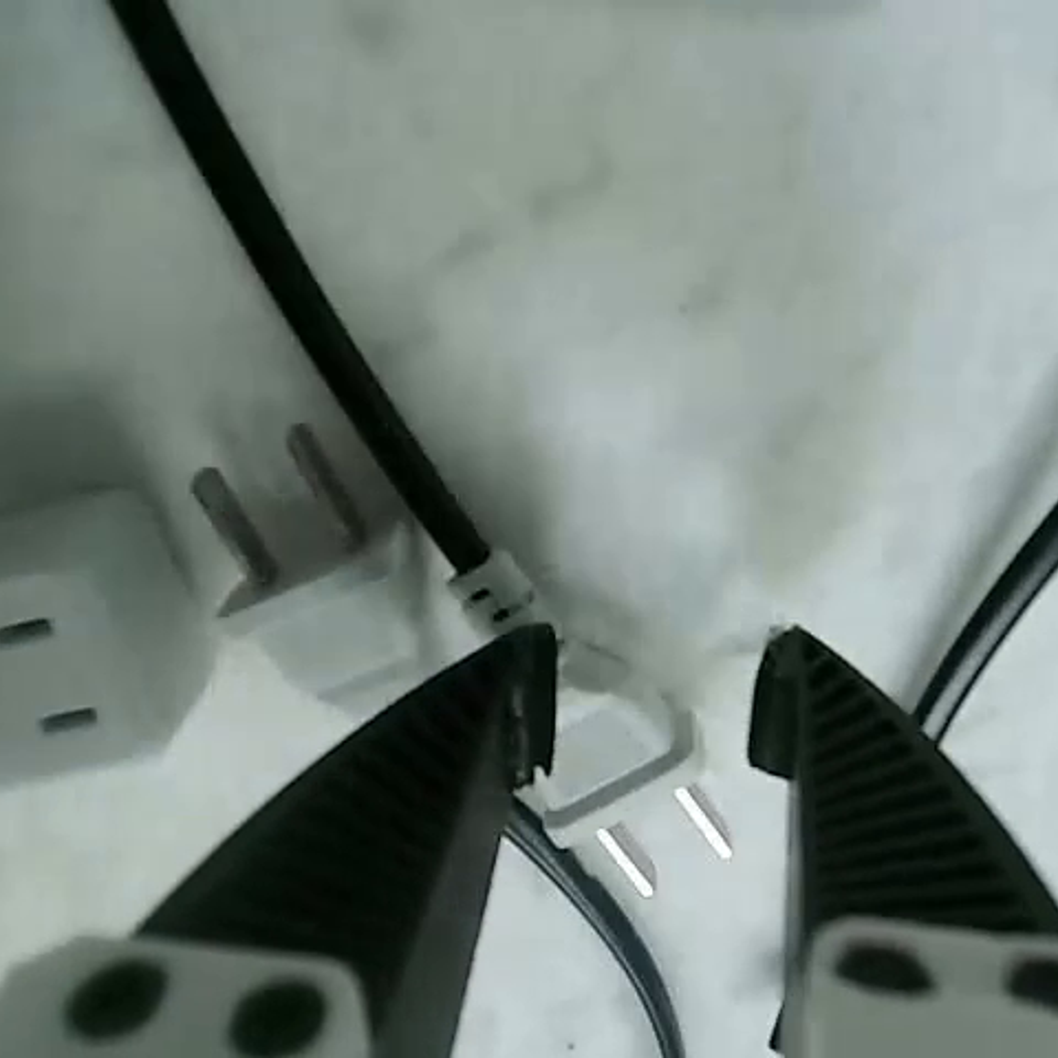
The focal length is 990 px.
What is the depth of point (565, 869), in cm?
14.6
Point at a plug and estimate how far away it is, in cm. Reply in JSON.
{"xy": [611, 757], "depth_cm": 12.8}
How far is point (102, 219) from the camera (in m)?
0.112
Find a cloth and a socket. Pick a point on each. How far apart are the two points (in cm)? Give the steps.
Cloth: pixel (821, 265), depth: about 11.5 cm
Socket: pixel (27, 649), depth: about 11.2 cm
Offset in the image plane: about 10.0 cm
Depth offset = 11.5 - 11.2 = 0.3 cm
Distance = sqrt(offset in the image plane^2 + depth offset^2) = sqrt(10.0^2 + 0.3^2) = 10.0 cm
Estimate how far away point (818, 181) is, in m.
0.111
